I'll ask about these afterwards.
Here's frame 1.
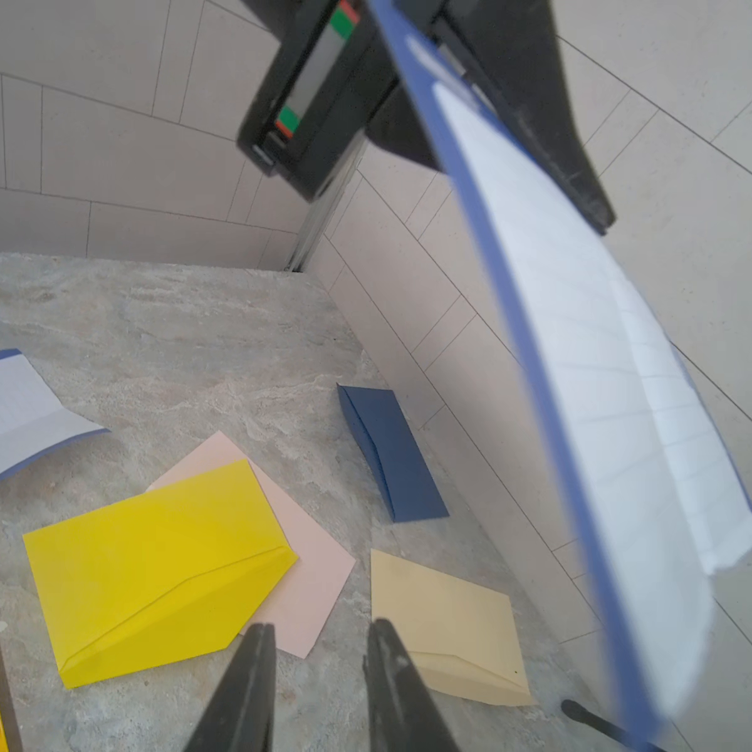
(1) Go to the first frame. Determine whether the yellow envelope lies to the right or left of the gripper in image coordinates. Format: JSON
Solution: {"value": "left"}
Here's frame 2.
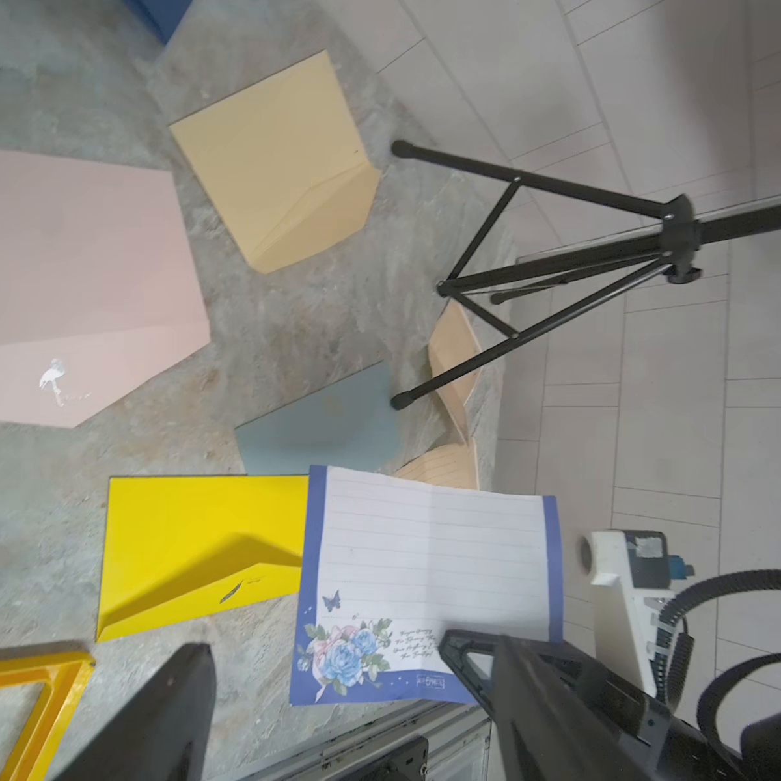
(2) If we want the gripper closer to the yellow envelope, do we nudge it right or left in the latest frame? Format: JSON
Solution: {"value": "left"}
